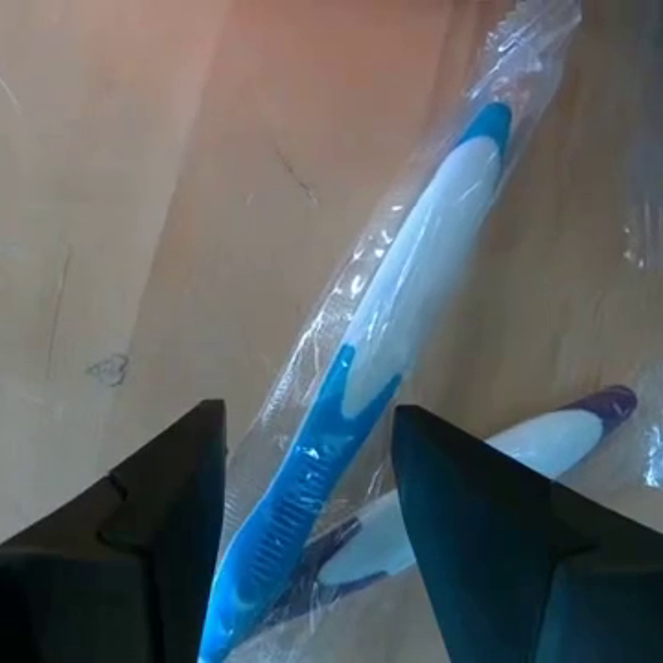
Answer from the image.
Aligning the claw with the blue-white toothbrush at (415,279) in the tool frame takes 0.8 inches to the right and 1.0 inches up.
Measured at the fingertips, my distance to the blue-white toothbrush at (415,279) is 1.5 inches.
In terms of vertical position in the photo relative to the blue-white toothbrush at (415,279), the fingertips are further down.
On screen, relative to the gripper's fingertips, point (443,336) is higher.
